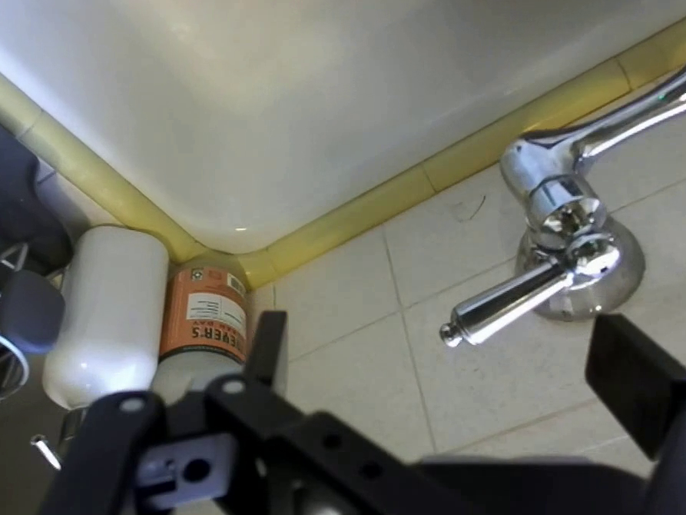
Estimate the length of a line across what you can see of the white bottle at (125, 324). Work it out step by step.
Real span ≈ 6.1 cm
Edges: (66, 311), (159, 332)
Apparent span = √((159 - 66)² + (332 - 311)²) = 95 px
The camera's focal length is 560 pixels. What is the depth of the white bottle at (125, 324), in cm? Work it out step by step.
Depth = focal length · real span / apparent span = 560 · 6.1 / 95 = 36.0 cm
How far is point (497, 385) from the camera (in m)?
0.326
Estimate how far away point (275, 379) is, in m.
0.126
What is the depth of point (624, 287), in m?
0.312
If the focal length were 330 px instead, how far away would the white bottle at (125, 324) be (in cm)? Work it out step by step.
Depth = focal length · real span / apparent span = 330 · 6.1 / 95 = 21.2 cm
